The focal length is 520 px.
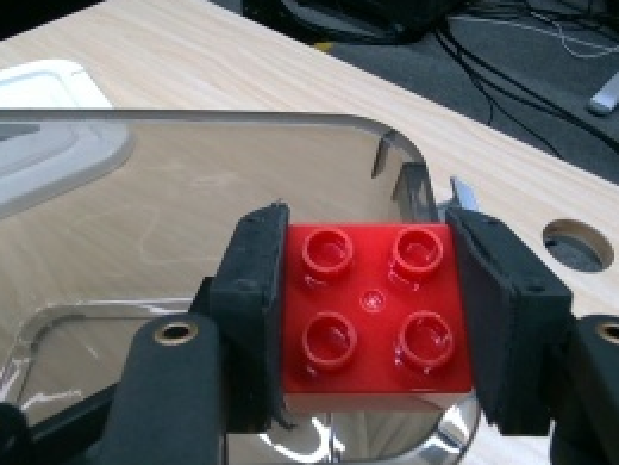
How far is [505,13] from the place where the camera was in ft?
6.446

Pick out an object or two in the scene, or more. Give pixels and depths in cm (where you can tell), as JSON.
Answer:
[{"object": "red four-stud brick", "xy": [372, 313], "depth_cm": 9.4}, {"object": "clear plastic bin", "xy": [117, 156]}]

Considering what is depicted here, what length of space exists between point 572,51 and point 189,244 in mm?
1929

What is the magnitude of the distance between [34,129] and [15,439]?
0.705 ft

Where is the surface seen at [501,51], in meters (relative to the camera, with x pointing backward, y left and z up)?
(-1.766, -0.671, 0.634)

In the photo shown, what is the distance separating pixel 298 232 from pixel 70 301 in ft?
0.857

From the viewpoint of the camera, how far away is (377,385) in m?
0.089

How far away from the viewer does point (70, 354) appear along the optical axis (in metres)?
0.297

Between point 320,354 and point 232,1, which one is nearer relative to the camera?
point 320,354

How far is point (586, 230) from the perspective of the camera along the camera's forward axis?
38.1 cm

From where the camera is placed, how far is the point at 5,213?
0.263 meters

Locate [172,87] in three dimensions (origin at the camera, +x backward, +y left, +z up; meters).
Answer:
(-0.477, 0.126, 0.135)

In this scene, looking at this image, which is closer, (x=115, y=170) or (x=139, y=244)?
(x=115, y=170)

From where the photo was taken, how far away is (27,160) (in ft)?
0.810

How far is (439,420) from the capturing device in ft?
0.486

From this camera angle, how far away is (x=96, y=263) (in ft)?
0.988

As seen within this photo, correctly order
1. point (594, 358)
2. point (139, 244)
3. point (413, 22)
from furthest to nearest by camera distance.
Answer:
point (413, 22) → point (139, 244) → point (594, 358)

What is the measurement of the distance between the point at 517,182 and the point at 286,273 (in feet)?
1.178
